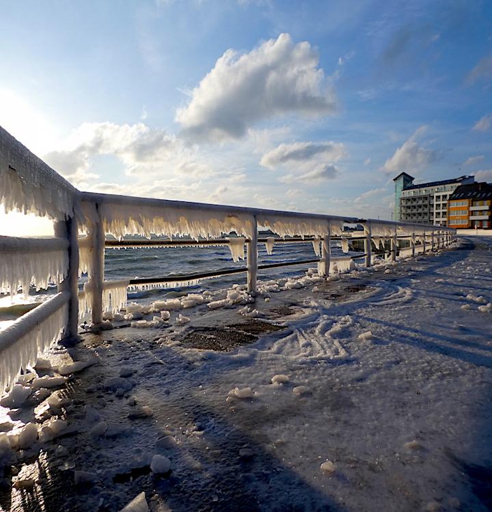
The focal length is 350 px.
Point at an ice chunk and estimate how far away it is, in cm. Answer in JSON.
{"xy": [74, 367], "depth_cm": 207.7}
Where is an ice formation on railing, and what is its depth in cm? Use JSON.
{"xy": [170, 220], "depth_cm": 316.4}
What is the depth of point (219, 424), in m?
1.597
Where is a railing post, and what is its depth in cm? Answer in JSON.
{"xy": [72, 274], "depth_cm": 254.5}
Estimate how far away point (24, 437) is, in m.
1.511
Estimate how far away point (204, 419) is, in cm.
163.1
